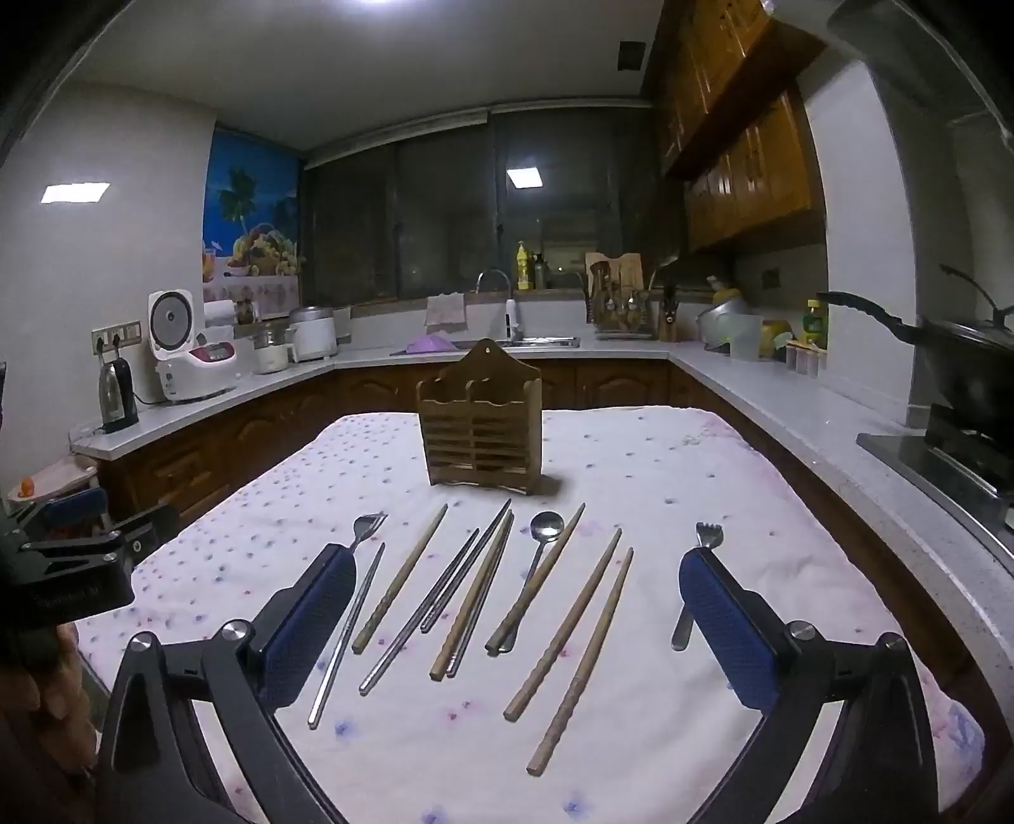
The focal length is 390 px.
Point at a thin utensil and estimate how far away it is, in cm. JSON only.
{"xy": [547, 525], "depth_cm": 39.5}
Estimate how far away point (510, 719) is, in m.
0.192
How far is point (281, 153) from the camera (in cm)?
171.2
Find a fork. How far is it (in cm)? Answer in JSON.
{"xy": [709, 533], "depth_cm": 35.6}
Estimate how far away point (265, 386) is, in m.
1.212
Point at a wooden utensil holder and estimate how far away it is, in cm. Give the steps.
Pixel: (480, 410)
Edge pixels: (479, 341), (479, 485)
Span in pixels = 485 - 341 = 144 px
Physical span ≈ 19.0 cm
Distance = focal length × physical span / span in pixels = 390 × 19.0 / 144 = 51.5 cm
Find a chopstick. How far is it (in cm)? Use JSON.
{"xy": [558, 725], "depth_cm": 18.5}
